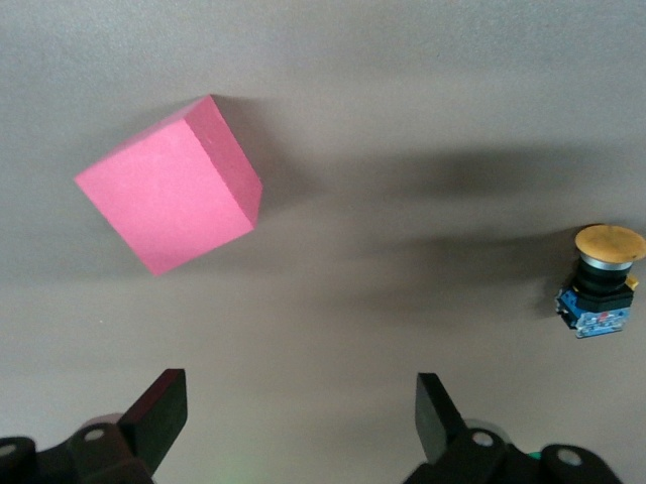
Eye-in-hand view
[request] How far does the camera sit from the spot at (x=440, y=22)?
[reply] 0.200 m
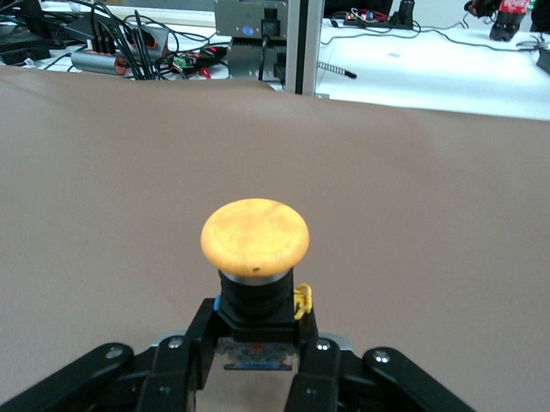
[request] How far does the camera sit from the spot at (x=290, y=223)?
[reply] 0.121 m
